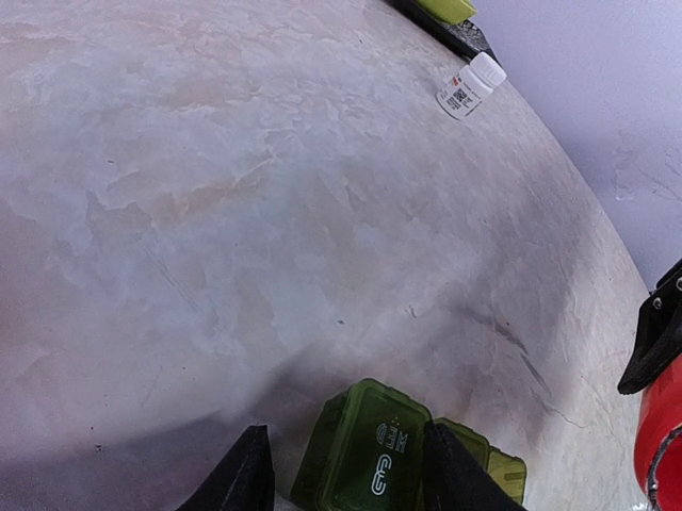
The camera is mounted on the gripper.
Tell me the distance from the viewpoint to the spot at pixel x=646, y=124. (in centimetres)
47.8 centimeters.
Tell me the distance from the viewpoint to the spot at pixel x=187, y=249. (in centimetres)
11.5 centimeters.
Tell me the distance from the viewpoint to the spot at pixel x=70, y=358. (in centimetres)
8.0 centimeters.
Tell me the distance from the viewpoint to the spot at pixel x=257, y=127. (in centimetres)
16.0 centimeters.
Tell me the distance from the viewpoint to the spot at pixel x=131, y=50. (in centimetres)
14.1 centimeters.
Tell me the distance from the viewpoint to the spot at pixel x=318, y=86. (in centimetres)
20.5 centimeters.
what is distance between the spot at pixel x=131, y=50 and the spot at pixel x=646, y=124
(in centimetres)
72.7 centimeters.
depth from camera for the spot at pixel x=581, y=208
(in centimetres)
41.7 centimeters.
